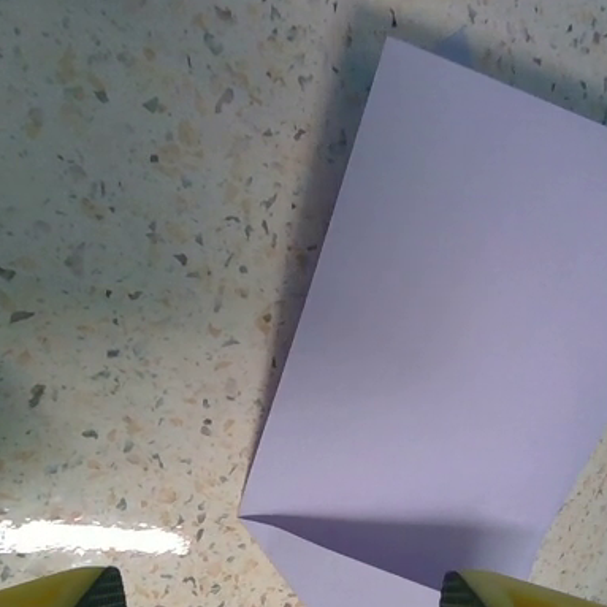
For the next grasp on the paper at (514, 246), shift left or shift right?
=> right
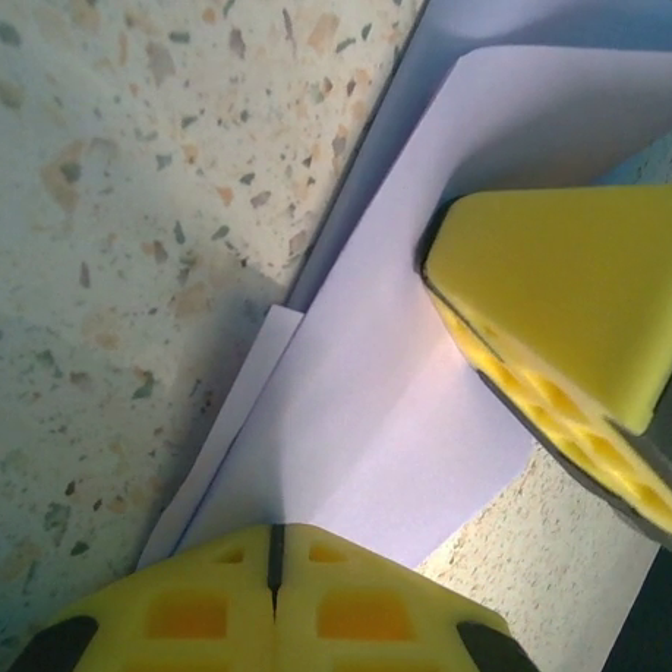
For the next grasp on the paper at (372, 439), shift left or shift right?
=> right
